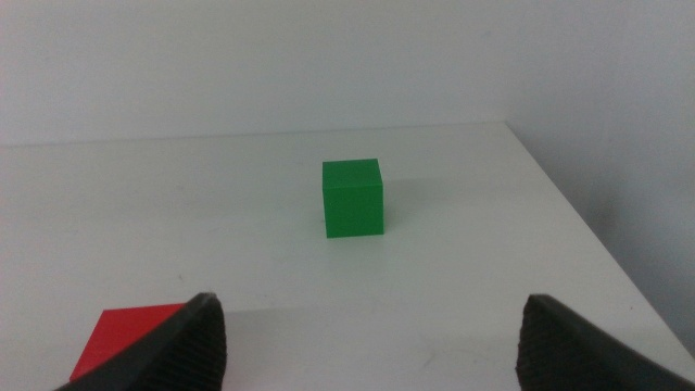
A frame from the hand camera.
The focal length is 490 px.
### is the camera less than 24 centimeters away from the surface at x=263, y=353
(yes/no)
no

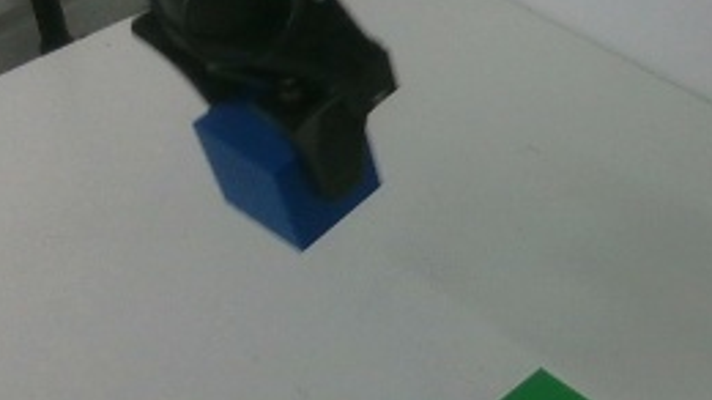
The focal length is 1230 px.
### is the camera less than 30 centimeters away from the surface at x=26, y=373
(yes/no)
no

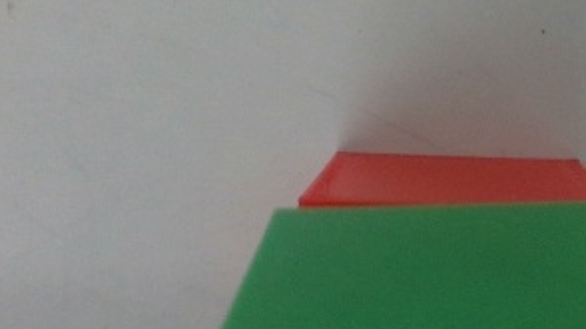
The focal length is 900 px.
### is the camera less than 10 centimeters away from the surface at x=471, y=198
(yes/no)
no

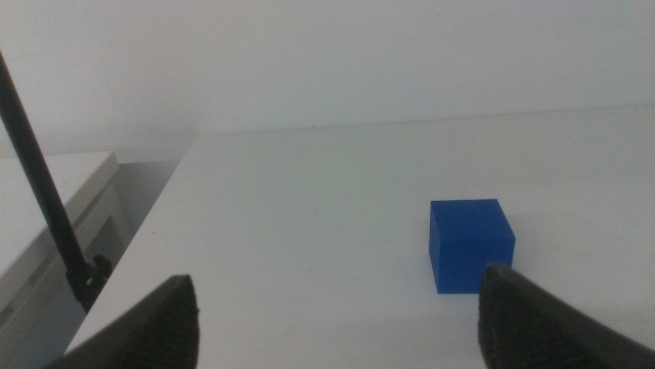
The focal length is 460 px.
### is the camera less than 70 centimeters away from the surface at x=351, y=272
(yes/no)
yes

